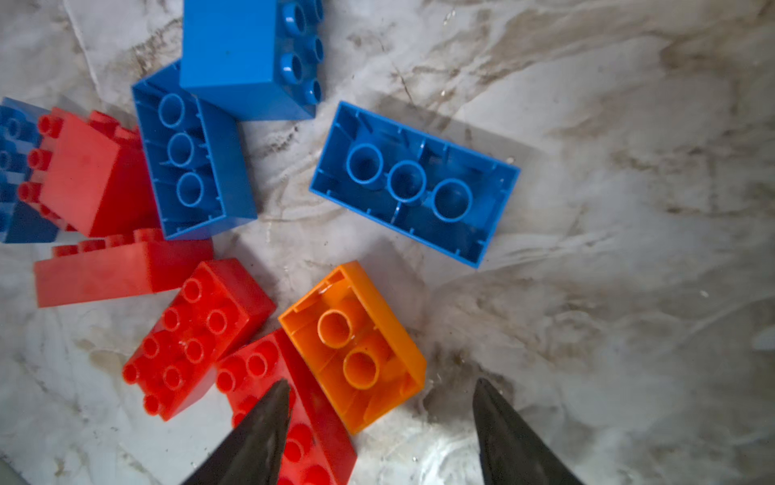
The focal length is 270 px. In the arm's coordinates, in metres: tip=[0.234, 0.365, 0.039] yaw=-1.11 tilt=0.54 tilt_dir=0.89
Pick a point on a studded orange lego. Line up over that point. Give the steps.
Studded orange lego: pixel (364, 359)
Spot straight below the gripper: (384, 394)
Error right in the image ≈ -0.009 m
Error up in the image ≈ 0.009 m
Image right, in the arm's axes = (cos(yaw), sin(yaw)) = (cos(-1.11), sin(-1.11)) = (0.445, -0.896)
Image up, in the arm's axes = (-sin(yaw), cos(yaw)) = (0.896, 0.445)
Move = error right * image right + error up * image up = -0.009 * (0.445, -0.896) + 0.009 * (0.896, 0.445) = (0.004, 0.012) m
New position = tip + move = (0.234, 0.365) + (0.004, 0.012) = (0.238, 0.377) m
Distance to move = sqrt(0.004^2 + 0.012^2) = 0.013 m
Lined up already (within 0.02 m)? 0.013 < 0.02, so yes
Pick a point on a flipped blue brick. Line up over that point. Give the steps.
Flipped blue brick: pixel (402, 180)
Spot straight below the gripper: (384, 394)
Error right in the image ≈ 0.007 m
Error up in the image ≈ 0.072 m
Image right, in the arm's axes = (cos(yaw), sin(yaw)) = (cos(-1.11), sin(-1.11)) = (0.445, -0.896)
Image up, in the arm's axes = (-sin(yaw), cos(yaw)) = (0.896, 0.445)
Move = error right * image right + error up * image up = 0.007 * (0.445, -0.896) + 0.072 * (0.896, 0.445) = (0.068, 0.026) m
New position = tip + move = (0.234, 0.365) + (0.068, 0.026) = (0.302, 0.391) m
Distance to move = sqrt(0.068^2 + 0.026^2) = 0.073 m
Lined up already (within 0.02 m)? 0.073 >= 0.02, so no
